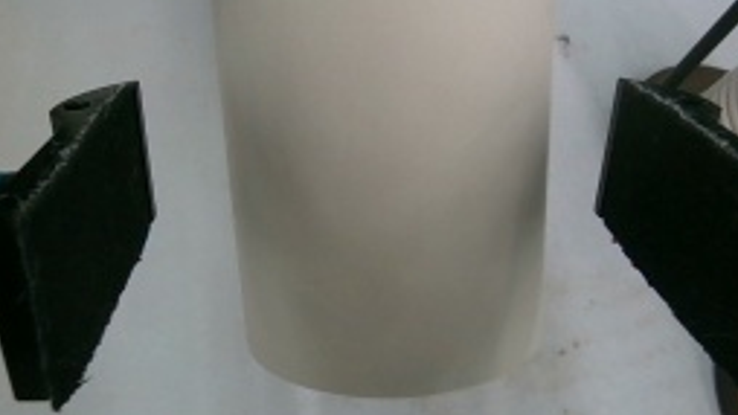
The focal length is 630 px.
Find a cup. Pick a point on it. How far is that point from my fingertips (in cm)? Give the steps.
Where the fingertips would meet: pixel (374, 190), depth ~ 11.2 cm
Cup: pixel (384, 97), depth ~ 9.1 cm
Forward = object depth - fingertip depth = 9.1 - 11.2 = -2.1 cm
Right of the fingertips ~ 0.0 cm
Down from the fingertips ~ -1.5 cm
Distance = sqrt(forward**2 + right**2 + down**2) = sqrt((-2.1)**2 + 0.0**2 + (-1.5)**2) = 2.6 cm
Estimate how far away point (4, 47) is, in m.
0.250
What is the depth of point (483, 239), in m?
0.083
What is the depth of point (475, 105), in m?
0.091
